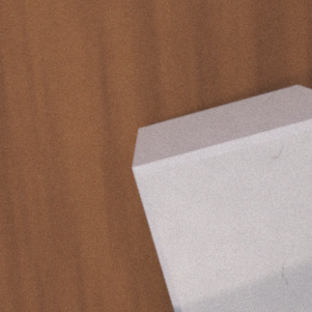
Give the depth of the block at (273, 231) relative to the camera.
~8.8 cm.
ok so pixel (19, 202) and pixel (242, 292), which one is further away from the camera in this shot
Pixel (19, 202).
the depth at pixel (247, 27)?
~12.0 cm.
How far are pixel (11, 263) and the block at (273, 231) from each other?
~7.6 cm.
Estimate depth: pixel (139, 70).
~12.2 cm.
Compute the depth of pixel (8, 77) in camera coordinates.
~12.2 cm.
